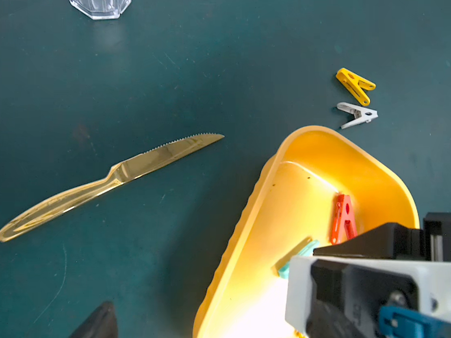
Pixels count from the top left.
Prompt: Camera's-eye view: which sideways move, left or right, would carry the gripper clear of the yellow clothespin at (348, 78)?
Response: left

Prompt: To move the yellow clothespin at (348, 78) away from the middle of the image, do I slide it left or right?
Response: right

